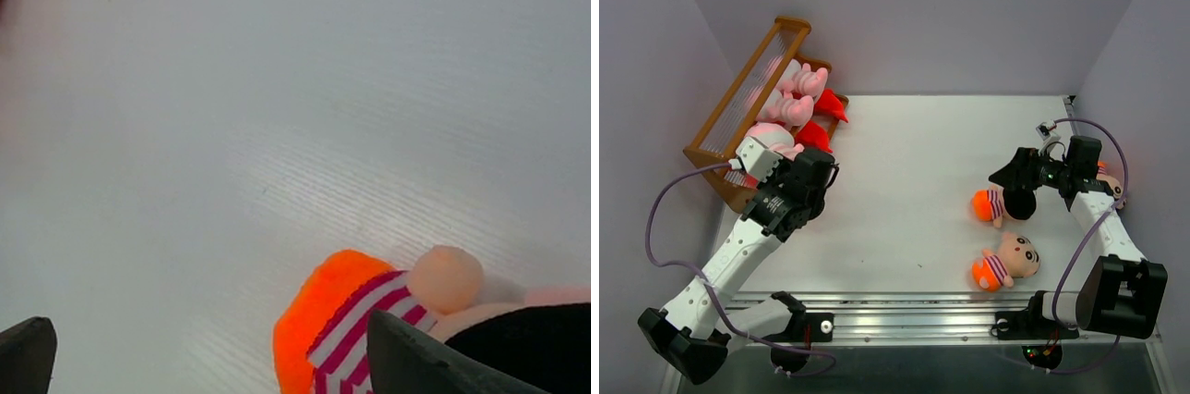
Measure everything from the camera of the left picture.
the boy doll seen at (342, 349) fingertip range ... 0.094 meters
